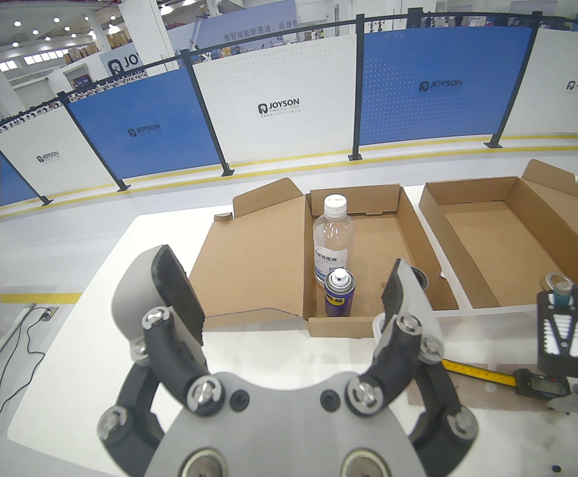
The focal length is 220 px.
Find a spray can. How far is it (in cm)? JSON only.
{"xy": [340, 289], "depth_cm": 29.7}
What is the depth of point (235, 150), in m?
2.419
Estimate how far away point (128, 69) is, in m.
2.090
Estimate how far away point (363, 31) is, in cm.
162.8
